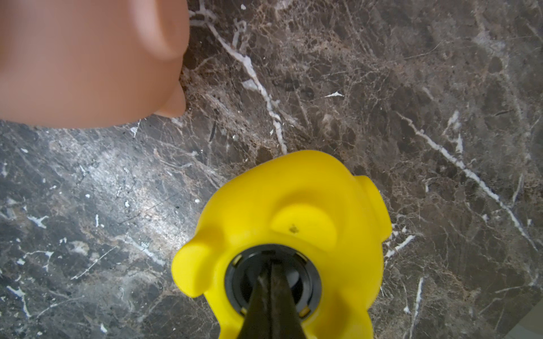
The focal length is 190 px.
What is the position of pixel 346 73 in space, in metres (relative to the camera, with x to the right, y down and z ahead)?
(0.070, -0.081, 0.175)

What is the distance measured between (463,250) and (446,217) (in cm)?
5.2

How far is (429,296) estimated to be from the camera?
0.232 meters

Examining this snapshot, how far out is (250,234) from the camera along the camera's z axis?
0.278 ft

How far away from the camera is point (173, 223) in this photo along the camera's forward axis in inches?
6.71

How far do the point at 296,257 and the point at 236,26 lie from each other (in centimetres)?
16.5

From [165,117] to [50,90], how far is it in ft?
0.280

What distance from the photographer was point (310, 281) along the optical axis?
0.089 meters

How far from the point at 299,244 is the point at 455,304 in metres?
0.304

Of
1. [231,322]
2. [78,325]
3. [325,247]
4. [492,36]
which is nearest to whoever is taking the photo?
[325,247]

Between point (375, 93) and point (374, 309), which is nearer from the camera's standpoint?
point (375, 93)

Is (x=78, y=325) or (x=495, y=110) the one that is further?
(x=495, y=110)

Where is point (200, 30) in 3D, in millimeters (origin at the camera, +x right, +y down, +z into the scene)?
(-56, -102, 151)

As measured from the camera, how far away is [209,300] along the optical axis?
9.6 centimetres

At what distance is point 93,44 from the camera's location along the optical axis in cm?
7.1

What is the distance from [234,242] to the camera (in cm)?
8.6

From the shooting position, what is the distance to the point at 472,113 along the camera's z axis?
7.98 inches
